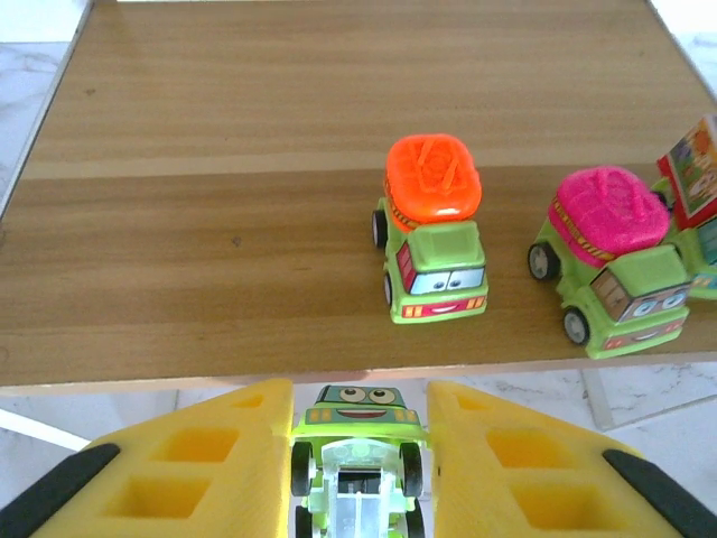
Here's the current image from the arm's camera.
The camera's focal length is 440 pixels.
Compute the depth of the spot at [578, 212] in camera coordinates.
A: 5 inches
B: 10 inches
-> A
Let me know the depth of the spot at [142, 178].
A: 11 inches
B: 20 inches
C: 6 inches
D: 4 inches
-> C
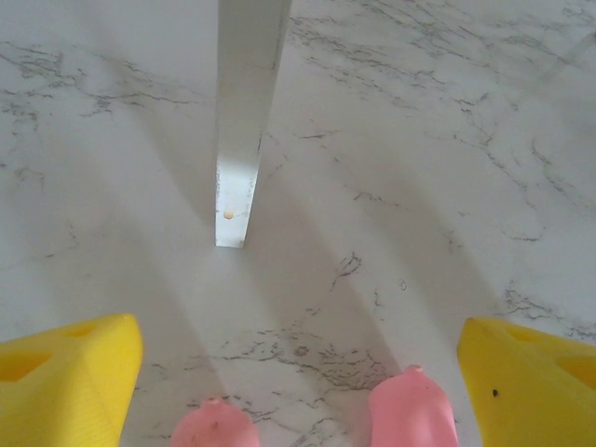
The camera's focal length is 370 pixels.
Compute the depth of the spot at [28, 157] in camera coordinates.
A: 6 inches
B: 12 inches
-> A
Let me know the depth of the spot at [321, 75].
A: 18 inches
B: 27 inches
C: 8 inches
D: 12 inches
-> C
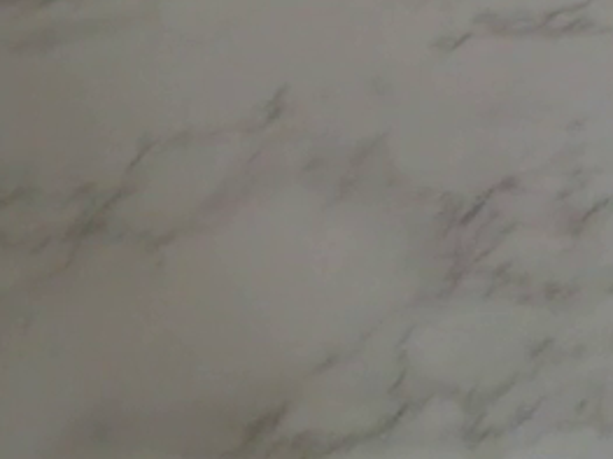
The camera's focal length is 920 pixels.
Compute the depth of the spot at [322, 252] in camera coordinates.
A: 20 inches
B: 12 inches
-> B
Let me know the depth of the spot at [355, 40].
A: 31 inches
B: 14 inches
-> B
